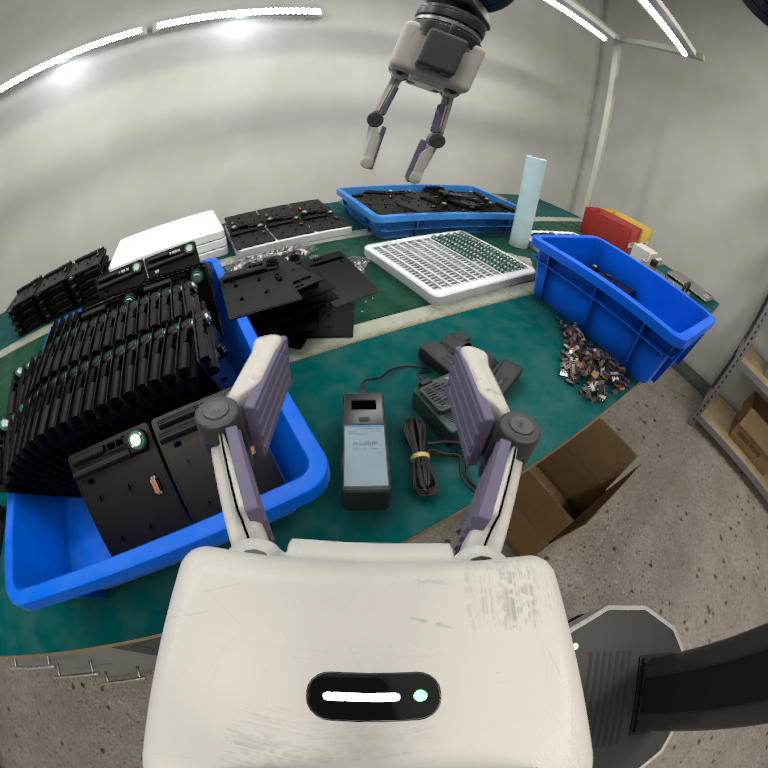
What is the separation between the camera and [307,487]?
280 mm

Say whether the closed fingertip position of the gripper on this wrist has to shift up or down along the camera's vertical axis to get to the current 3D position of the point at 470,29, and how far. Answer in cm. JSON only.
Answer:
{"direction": "up", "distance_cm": 28.5}

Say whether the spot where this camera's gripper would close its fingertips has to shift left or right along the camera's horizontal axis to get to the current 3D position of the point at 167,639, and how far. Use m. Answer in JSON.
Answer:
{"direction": "left", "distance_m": 0.029}

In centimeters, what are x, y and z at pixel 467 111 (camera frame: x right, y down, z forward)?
(42.7, -139.2, 132.2)

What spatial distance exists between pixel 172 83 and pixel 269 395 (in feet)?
4.686

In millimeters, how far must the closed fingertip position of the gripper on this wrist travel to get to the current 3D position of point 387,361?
412

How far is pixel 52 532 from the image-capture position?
25.3 cm

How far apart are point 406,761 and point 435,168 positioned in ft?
6.185

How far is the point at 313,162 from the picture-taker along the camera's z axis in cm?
121.9

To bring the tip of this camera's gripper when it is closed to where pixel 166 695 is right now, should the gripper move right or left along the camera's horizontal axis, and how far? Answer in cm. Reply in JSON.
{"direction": "left", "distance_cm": 2.6}

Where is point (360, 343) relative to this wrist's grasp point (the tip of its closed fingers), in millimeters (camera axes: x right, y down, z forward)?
(-34, -66, 441)

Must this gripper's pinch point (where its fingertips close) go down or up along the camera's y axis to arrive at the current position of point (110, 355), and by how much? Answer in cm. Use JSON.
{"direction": "up", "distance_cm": 3.1}

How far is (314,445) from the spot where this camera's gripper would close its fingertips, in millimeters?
195

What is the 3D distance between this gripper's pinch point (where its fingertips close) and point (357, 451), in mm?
240

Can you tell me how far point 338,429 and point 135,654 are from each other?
746 millimetres

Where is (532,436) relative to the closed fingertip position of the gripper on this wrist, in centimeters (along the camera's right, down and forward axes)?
(5.1, 1.9, -3.8)

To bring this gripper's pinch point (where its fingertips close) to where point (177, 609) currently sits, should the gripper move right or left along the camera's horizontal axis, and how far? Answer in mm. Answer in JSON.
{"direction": "left", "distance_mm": 28}

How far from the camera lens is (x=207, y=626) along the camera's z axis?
0.039m

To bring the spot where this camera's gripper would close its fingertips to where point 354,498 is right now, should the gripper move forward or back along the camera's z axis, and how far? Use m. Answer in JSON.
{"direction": "forward", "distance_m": 0.204}

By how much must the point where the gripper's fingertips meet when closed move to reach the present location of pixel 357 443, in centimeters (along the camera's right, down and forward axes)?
(-2.3, 6.8, 23.4)
